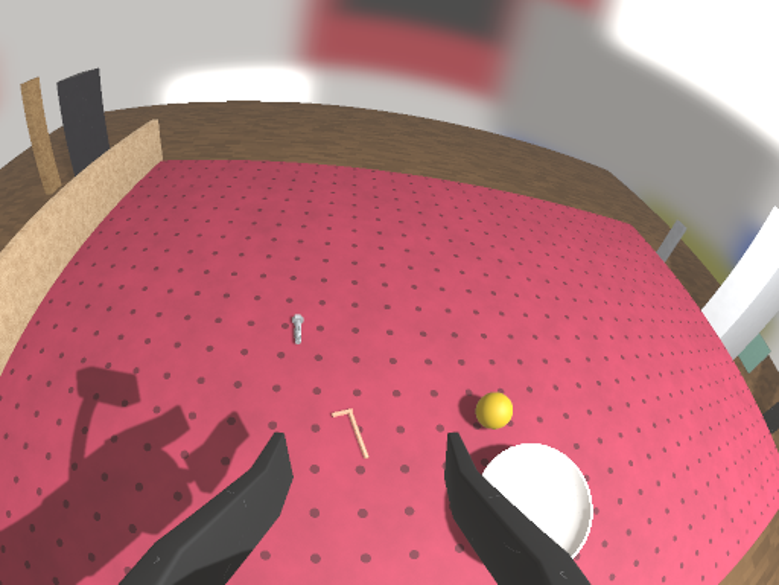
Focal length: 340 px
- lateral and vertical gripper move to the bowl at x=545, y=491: 18 centimeters to the right, then 19 centimeters down
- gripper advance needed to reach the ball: 20 centimeters
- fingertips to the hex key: 23 centimeters
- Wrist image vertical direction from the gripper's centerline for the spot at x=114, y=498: Down
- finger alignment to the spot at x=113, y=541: 25 centimeters to the left, then 18 centimeters down
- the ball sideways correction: 12 centimeters to the right
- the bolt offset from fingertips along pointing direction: 29 centimeters
